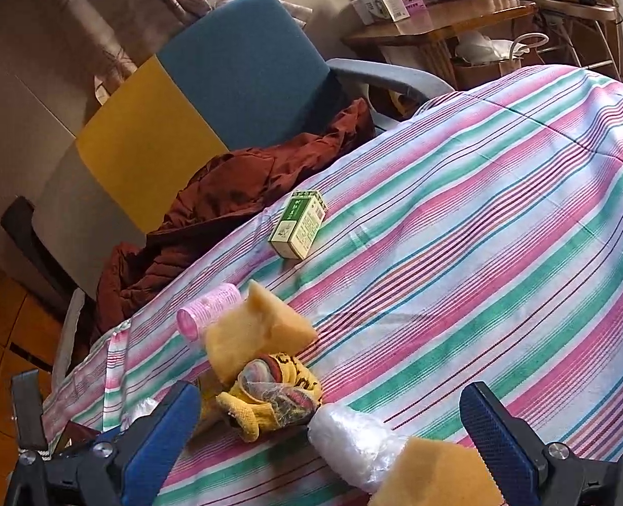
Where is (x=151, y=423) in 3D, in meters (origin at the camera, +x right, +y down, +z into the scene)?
(-0.051, 0.051, 0.077)

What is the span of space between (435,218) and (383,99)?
109.8 cm

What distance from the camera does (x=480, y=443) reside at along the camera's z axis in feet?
0.26

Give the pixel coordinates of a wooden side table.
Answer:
[438, 23]

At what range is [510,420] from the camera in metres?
0.07

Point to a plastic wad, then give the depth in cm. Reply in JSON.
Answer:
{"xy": [357, 443], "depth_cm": 14.5}

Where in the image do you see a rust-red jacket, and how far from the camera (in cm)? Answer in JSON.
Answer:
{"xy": [210, 210], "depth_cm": 51.7}

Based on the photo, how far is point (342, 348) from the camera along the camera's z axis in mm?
230

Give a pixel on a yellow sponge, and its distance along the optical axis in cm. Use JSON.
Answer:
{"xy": [427, 500], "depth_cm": 9.2}

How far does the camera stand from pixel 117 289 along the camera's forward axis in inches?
22.62

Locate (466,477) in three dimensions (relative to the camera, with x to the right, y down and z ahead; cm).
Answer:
(6.4, 9.1, 9.2)

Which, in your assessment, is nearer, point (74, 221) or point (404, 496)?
point (404, 496)

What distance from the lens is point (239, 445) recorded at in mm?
216

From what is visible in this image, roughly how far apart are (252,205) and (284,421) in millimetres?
377

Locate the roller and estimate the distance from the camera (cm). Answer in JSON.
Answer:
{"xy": [210, 312], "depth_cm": 25.9}

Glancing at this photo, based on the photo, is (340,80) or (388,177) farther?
(340,80)

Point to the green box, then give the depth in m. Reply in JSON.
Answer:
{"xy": [298, 226], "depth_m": 0.306}

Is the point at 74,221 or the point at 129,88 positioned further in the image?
the point at 74,221

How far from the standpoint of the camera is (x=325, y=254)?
303 mm

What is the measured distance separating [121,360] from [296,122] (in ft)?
2.44

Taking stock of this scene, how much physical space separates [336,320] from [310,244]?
97mm

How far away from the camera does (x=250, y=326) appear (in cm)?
22.7

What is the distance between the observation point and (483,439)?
3.08 inches
